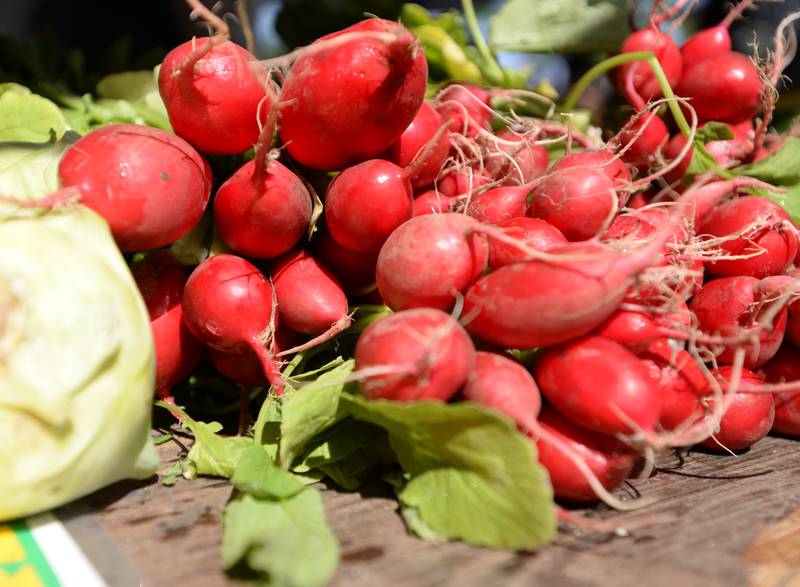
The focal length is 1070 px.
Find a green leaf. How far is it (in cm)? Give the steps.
Location: (466, 472)
Opposite edges: (344, 396), (552, 536)
Apparent size = √((552 - 344)² + (536 - 396)²) = 251 px
Physical size ≈ 6.6 cm
Depth = focal length · physical size / apparent size = 1070 · 6.6 / 251 = 28.1 cm
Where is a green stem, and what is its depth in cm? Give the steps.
Location: (623, 61)
Opposite edges: (582, 75), (674, 93)
Apparent size = √((674 - 582)² + (93 - 75)²) = 94 px
Physical size ≈ 3.5 cm
Depth = focal length · physical size / apparent size = 1070 · 3.5 / 94 = 39.8 cm
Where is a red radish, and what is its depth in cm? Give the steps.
Location: (555, 295)
Opposite edges: (467, 325), (659, 253)
Apparent size = √((659 - 467)² + (325 - 253)²) = 205 px
Physical size ≈ 5.6 cm
Depth = focal length · physical size / apparent size = 1070 · 5.6 / 205 = 29.2 cm
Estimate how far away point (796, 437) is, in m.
0.37
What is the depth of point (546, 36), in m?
0.49
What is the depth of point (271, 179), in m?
0.33
